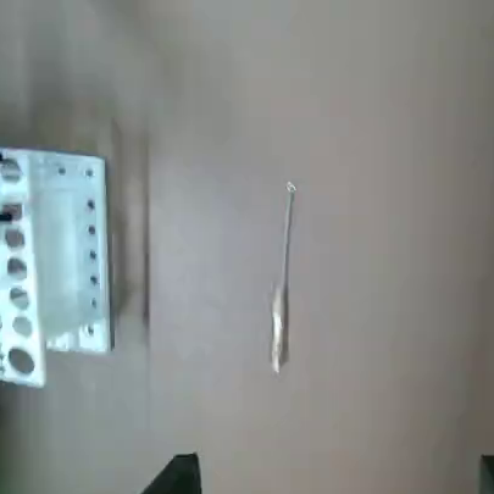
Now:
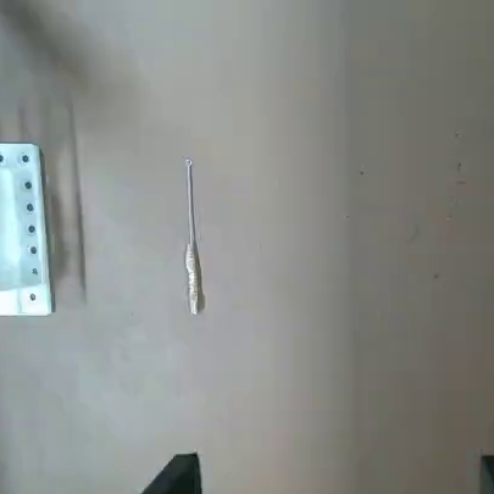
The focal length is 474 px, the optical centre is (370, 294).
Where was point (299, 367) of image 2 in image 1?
[389, 451]
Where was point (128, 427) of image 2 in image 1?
hidden
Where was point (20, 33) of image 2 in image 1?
[92, 14]
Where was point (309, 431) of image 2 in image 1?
out of view
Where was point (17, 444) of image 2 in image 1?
[68, 478]
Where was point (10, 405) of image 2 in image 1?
[62, 438]
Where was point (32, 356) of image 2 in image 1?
[87, 391]
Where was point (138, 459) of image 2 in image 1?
out of view
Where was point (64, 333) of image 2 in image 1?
[122, 372]
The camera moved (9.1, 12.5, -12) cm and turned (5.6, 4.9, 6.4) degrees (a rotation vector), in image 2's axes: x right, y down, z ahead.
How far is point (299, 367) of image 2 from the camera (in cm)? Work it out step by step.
Match in image 1: (389, 451)
Lens distortion: small
Corrected for the turn = (389, 451) rotated by (-5.6, -4.9, -6.4) degrees = (369, 503)
Shift in y = 503 - 367 = 136 px
Pixels from centre = 503 - 294 = 209 px
Depth = (focal length * move down - pixels from centre * move ahead) / shift = (474 * 12.5 - 209 * (-12)) / 136 = (5925 - (-2508)) / 136 = 8433 / 136 = 62.0 cm
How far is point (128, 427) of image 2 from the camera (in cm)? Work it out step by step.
Match in image 1: hidden, so can't triangulate
Depth by eye ~ 64.2 cm
